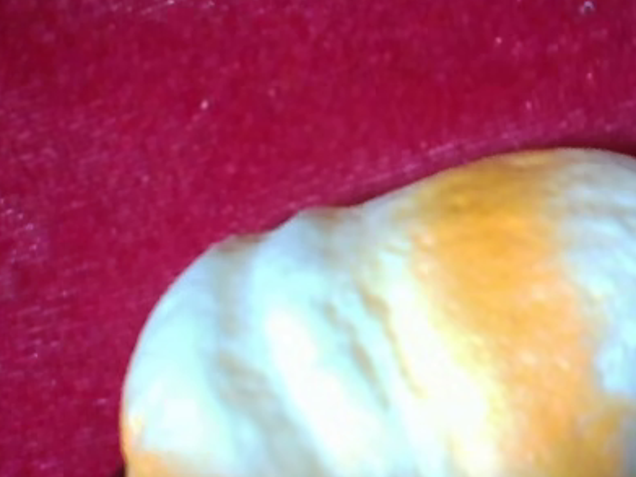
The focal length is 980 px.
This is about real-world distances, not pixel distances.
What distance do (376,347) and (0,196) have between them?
0.067 m

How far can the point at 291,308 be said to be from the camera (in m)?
0.098

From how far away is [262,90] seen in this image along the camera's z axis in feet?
0.419

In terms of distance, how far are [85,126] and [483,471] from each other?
73mm

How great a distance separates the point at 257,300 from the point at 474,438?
0.087ft

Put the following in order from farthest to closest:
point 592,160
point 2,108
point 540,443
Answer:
point 2,108, point 592,160, point 540,443

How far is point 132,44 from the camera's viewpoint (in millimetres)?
129

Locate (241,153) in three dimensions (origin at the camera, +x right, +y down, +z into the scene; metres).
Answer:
(-0.010, -0.011, 0.129)

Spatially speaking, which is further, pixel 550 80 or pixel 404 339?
pixel 550 80

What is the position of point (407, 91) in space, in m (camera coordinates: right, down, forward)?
(0.011, -0.018, 0.125)

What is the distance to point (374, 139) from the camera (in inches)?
4.97

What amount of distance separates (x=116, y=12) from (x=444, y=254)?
0.190 feet

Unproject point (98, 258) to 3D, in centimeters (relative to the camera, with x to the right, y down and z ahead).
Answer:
(-3.0, 0.3, 13.6)

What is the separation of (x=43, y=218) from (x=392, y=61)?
52 millimetres

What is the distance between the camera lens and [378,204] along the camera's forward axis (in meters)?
0.111

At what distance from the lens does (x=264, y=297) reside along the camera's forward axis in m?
0.101

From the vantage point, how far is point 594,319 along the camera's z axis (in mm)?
91

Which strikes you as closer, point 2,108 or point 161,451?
point 161,451

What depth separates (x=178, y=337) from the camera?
0.326 feet

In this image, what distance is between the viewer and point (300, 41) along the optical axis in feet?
0.412

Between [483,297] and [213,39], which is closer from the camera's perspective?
[483,297]

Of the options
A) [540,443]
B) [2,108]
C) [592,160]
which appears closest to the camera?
[540,443]
